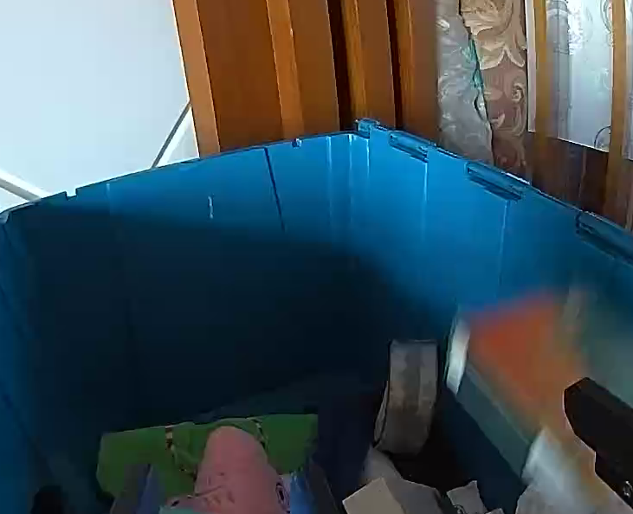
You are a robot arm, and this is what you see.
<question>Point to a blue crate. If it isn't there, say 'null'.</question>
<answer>(187, 243)</answer>
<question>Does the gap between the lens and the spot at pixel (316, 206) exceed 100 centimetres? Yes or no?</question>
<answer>No.</answer>
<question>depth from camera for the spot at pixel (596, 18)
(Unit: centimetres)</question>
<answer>101.9</answer>
